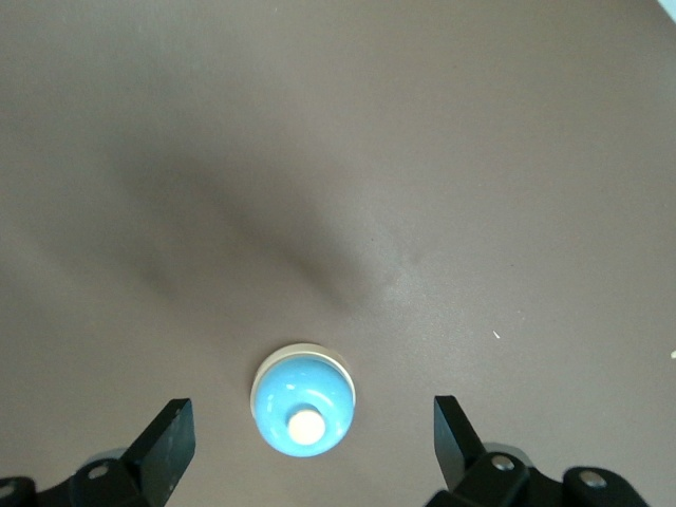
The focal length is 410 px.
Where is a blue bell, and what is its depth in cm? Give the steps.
Pixel: (303, 399)
Endpoints: (303, 343), (303, 456)
Apparent size = 456 - 343 = 113 px
Real size ≈ 6.3 cm
Distance = focal length * real size / apparent size = 410 * 6.3 / 113 = 22.9 cm
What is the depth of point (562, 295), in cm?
26.6
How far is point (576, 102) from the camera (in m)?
0.25
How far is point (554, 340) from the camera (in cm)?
26.9
